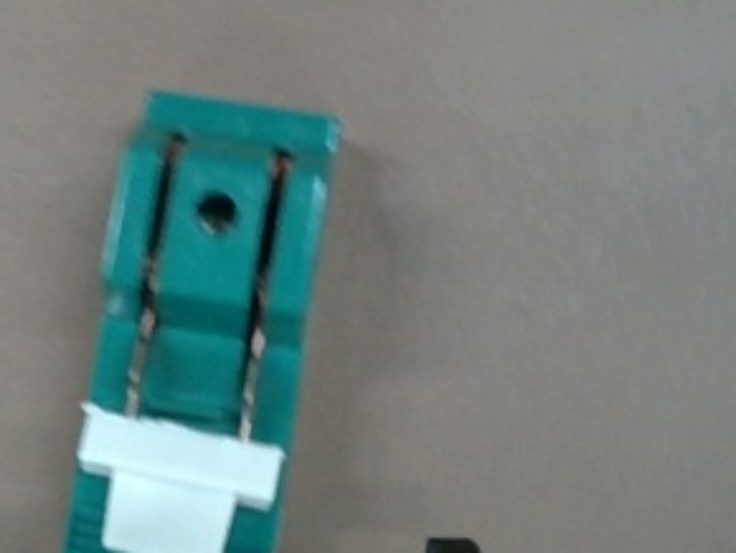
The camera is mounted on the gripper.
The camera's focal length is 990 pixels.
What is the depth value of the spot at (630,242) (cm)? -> About 24.7cm.
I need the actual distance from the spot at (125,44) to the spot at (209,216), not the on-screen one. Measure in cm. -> About 7.2cm.
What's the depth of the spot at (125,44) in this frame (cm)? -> About 24.0cm.
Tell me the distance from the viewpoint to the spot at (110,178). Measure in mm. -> About 236mm.
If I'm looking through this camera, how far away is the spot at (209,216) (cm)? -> About 19.4cm.
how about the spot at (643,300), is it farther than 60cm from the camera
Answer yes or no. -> No.
